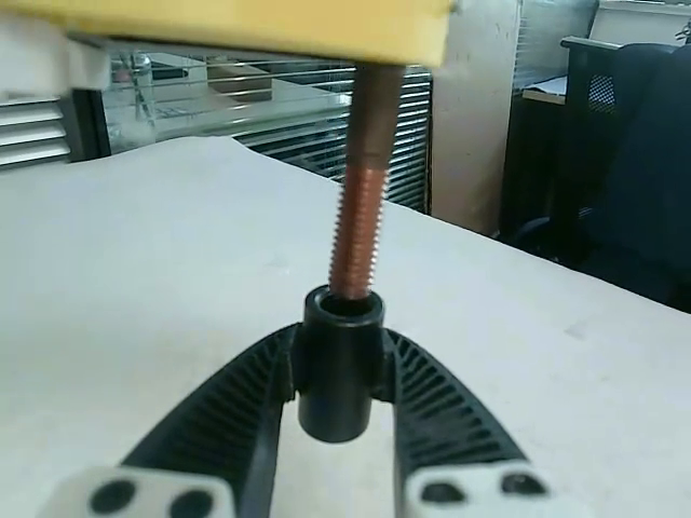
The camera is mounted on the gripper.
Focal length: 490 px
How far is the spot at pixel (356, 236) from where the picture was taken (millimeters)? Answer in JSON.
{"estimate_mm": 112}
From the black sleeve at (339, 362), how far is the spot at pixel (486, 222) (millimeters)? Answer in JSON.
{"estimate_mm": 1525}
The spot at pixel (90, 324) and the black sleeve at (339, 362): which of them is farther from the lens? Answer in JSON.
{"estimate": "spot at pixel (90, 324)"}
